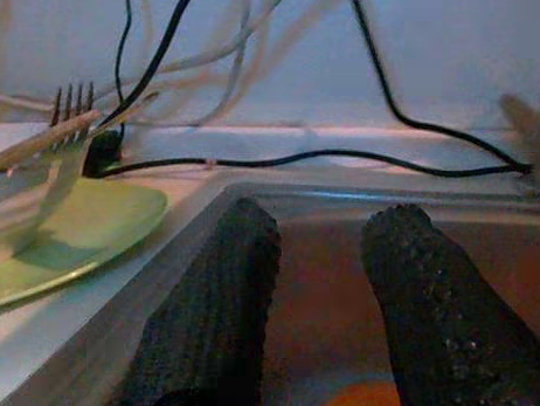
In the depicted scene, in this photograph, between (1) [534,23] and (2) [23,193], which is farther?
(1) [534,23]

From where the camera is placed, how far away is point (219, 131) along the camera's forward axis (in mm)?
456

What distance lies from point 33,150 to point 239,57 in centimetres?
22.9

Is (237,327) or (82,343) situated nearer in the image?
(237,327)

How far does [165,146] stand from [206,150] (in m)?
0.043

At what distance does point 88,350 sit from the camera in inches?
8.48

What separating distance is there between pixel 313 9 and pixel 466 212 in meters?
0.207

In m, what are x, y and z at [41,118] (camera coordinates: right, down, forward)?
(-0.238, -0.088, 0.496)

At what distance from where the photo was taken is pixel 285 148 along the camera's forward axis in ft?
1.458

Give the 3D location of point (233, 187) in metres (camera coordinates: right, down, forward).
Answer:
(-0.031, -0.013, 0.402)

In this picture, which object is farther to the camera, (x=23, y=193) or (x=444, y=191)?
(x=444, y=191)

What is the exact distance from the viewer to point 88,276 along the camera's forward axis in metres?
0.275

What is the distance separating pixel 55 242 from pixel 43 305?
0.226 feet

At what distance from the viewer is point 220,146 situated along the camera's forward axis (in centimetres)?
45.8

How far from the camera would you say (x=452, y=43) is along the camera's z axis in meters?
0.375

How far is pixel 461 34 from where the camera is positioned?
37.1 centimetres

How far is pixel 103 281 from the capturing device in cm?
27.0

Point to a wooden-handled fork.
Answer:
(57, 121)
